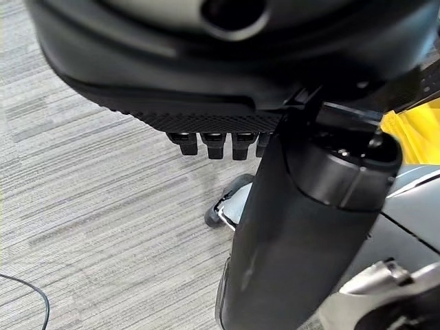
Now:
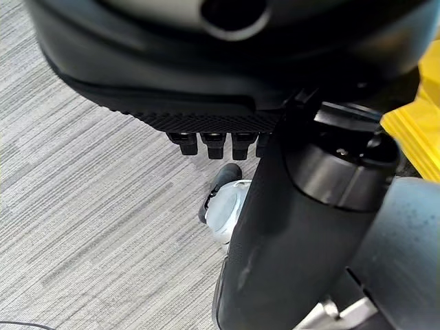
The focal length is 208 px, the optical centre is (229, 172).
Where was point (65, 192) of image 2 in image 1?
[81, 158]
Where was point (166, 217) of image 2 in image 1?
[172, 209]
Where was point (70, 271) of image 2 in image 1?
[61, 239]
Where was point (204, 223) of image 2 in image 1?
[209, 224]
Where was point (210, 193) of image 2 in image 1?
[222, 197]
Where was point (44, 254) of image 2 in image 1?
[40, 214]
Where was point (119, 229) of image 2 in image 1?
[123, 209]
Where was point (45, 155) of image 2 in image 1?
[72, 117]
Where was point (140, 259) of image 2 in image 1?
[135, 245]
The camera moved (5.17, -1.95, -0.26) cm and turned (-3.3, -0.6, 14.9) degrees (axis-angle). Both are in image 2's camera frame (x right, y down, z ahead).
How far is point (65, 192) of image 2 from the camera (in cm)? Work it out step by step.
Same point in image 1: (81, 158)
Lens distortion: small
With the camera's turn undone = (81, 158) rotated by (3.3, 0.6, -14.9) degrees = (84, 184)
Parallax in x = 84 − 65 = 19 px
Pixels from centre = 84 − 229 = -145 px
Depth = (focal length × move right − pixels from centre × move ahead) / parallax = (208 × 5.17 − (-145) × (-0.26)) / 19 = (1075.36 − 37.7) / 19 = 1037.66 / 19 = 54.6 cm
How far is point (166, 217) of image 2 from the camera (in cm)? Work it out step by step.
Same point in image 1: (172, 209)
Lens distortion: small
With the camera's turn undone = (172, 209) rotated by (3.3, 0.6, -14.9) degrees = (185, 210)
Parallax in x = 185 − 166 = 19 px
Pixels from centre = 185 − 229 = -44 px
Depth = (focal length × move right − pixels from centre × move ahead) / parallax = (208 × 5.17 − (-44) × (-0.26)) / 19 = (1075.36 − 11.44) / 19 = 1063.92 / 19 = 56.0 cm
